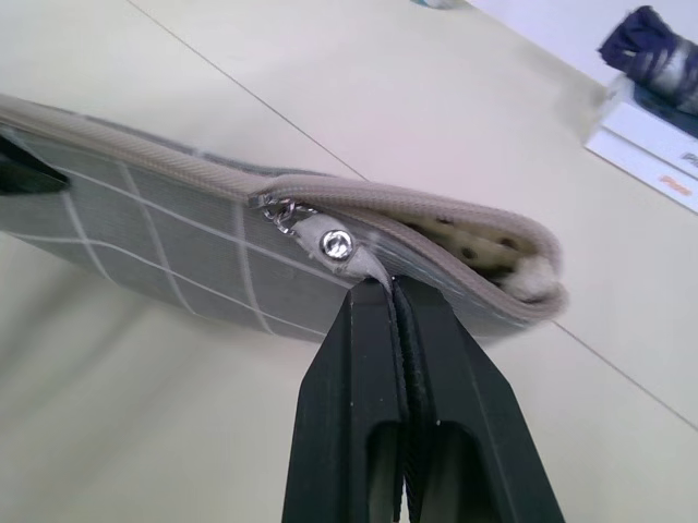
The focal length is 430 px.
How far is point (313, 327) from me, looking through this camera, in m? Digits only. 0.142
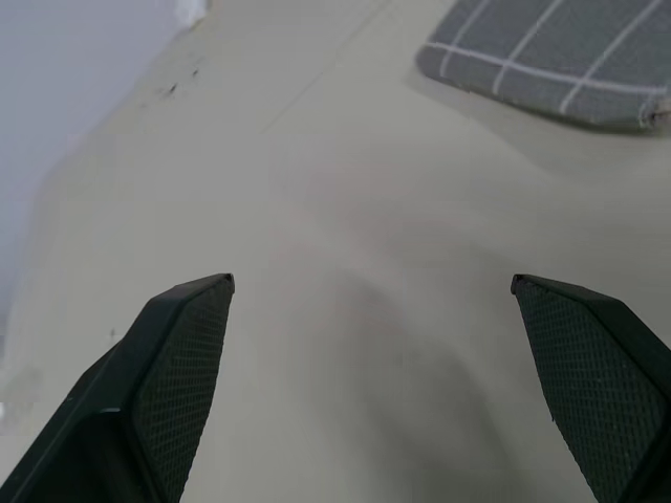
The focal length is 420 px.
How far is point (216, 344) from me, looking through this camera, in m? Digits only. 0.091
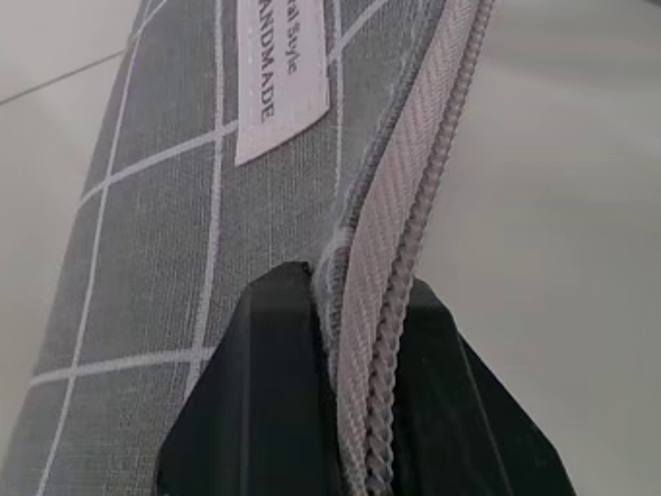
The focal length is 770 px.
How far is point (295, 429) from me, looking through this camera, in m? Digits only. 0.062
